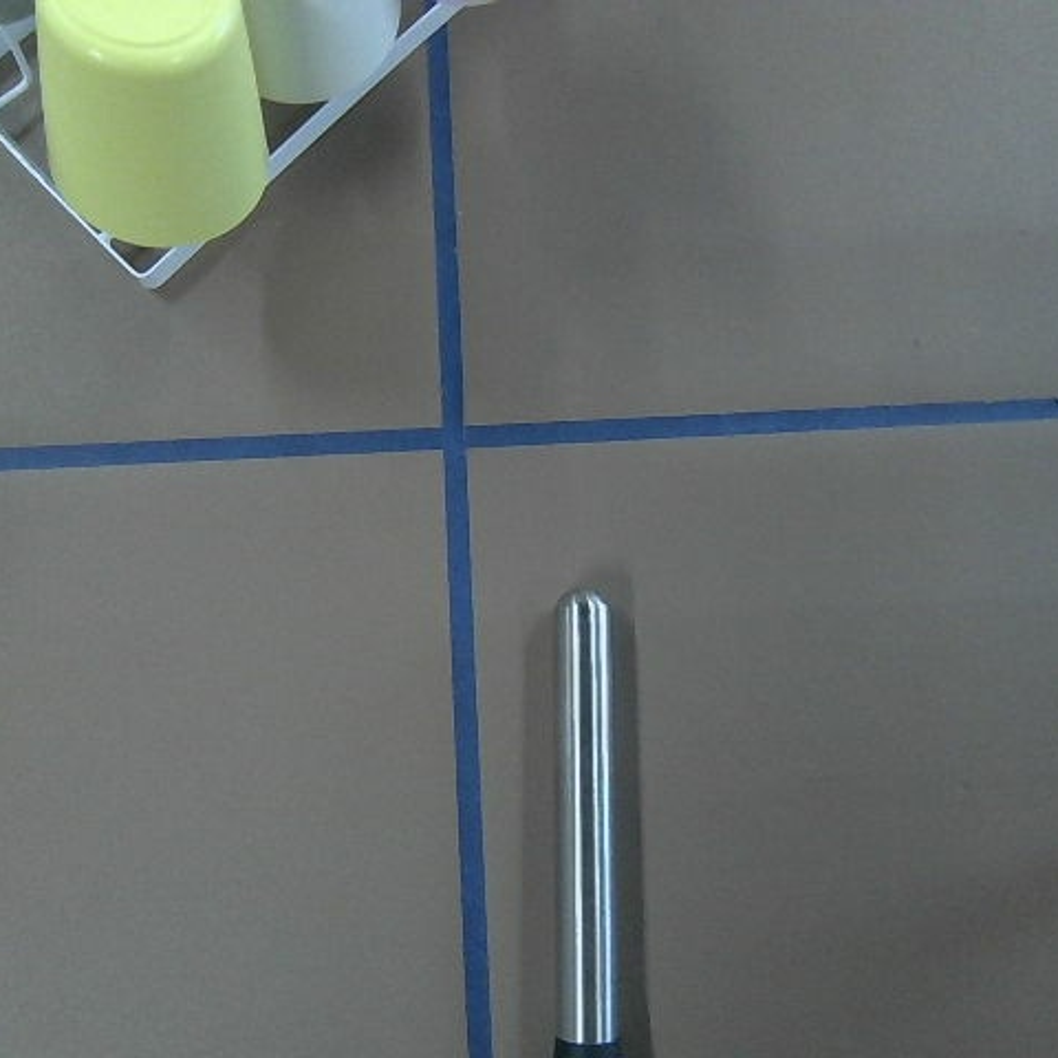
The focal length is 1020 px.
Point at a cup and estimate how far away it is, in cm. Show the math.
Pixel: (157, 142)
Opposite edges: (47, 123), (261, 123)
Apparent size = 261 - 47 = 214 px
Actual size ≈ 6.9 cm
Distance = focal length · actual size / apparent size = 1020 · 6.9 / 214 = 32.9 cm
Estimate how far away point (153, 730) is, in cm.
42.4
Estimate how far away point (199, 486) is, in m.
0.438
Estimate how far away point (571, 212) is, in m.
0.457
